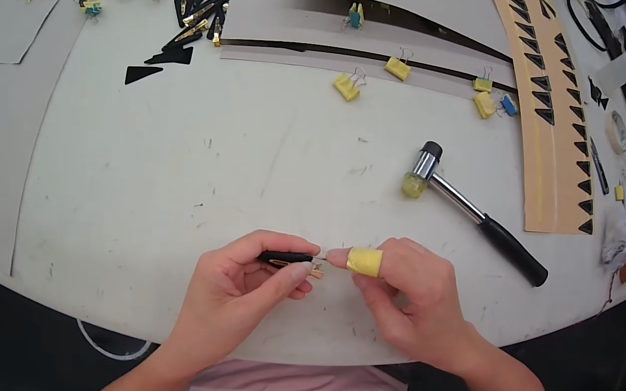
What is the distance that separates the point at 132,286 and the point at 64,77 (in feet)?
0.94

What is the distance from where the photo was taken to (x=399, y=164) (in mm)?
306

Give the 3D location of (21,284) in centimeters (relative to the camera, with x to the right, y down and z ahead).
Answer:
(-34.5, 11.8, 23.1)

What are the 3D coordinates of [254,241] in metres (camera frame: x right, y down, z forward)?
(-0.042, 0.034, 0.221)

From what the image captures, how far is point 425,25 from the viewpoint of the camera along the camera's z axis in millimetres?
318

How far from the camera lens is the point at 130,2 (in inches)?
12.04

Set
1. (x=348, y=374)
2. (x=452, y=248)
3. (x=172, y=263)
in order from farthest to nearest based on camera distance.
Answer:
(x=348, y=374)
(x=452, y=248)
(x=172, y=263)

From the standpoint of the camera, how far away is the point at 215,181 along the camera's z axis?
28.4 cm

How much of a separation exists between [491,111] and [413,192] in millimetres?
163

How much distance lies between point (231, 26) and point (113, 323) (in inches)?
13.92

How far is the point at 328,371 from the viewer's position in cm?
34.5

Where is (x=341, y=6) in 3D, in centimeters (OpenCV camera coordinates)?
(4.1, -22.4, 31.7)

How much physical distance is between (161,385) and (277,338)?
0.12 metres

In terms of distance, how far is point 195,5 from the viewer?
308mm

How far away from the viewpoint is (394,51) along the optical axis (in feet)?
1.04

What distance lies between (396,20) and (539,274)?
0.36 m

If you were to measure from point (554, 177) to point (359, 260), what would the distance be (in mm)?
336

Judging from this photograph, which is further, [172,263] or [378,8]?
[378,8]

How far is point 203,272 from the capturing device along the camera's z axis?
20.8cm

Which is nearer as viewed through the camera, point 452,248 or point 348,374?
point 452,248

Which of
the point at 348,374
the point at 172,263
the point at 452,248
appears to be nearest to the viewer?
the point at 172,263

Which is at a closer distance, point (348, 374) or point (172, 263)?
point (172, 263)

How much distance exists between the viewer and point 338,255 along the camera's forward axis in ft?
0.74
